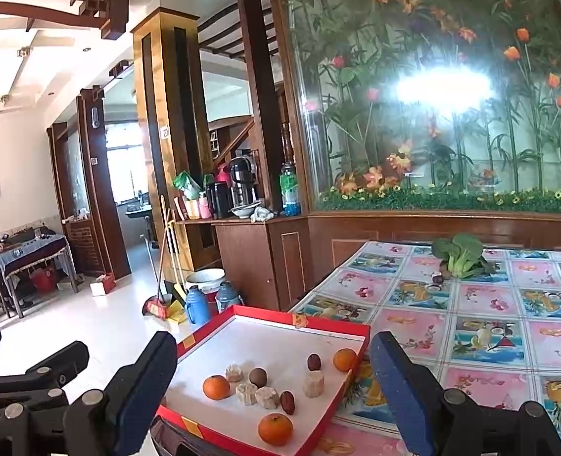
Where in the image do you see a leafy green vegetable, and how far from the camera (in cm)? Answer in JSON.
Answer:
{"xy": [460, 257], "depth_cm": 57.9}

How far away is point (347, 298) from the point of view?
57.8 cm

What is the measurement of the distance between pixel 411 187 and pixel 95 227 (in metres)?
3.370

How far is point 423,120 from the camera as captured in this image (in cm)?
133.9

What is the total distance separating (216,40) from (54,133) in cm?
279.4

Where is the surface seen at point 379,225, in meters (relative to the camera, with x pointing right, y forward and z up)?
(0.500, 1.487, 0.016)

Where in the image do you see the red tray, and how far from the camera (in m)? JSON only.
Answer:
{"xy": [240, 348], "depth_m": 0.430}

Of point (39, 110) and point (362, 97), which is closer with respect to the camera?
point (362, 97)

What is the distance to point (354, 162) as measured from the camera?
157.6 centimetres

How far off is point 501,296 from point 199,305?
5.296 ft

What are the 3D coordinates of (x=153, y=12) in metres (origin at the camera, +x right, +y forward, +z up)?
(-1.000, 1.862, 1.777)

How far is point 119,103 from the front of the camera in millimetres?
4441

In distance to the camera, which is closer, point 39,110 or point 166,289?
point 166,289

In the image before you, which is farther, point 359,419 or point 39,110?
point 39,110

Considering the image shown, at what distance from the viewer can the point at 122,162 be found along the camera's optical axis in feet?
15.537

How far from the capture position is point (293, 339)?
44.2 cm

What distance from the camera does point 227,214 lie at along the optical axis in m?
1.868

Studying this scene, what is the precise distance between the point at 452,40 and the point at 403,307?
1.406 metres

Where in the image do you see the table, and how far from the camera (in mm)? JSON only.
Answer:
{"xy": [525, 344], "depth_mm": 321}

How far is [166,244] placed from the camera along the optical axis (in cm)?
219.7
